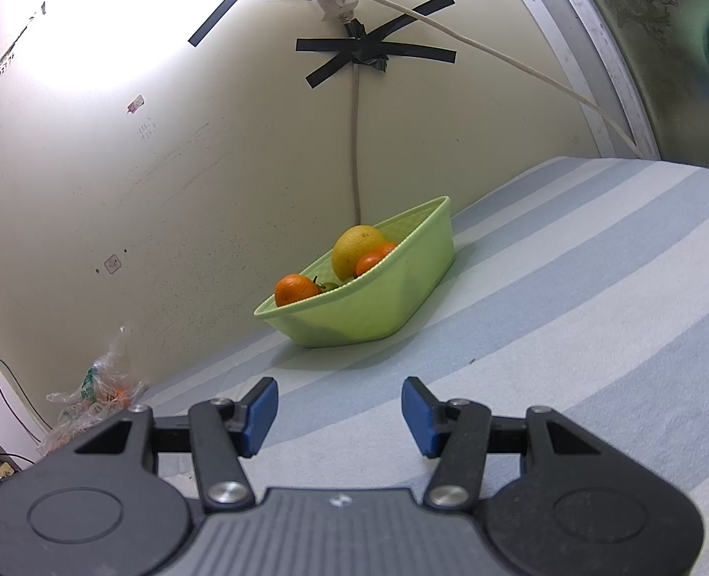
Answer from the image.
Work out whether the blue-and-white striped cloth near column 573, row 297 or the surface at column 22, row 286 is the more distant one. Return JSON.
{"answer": "surface at column 22, row 286"}
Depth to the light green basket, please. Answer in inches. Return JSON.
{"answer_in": 10.5}
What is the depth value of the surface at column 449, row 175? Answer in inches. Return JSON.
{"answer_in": 18.9}
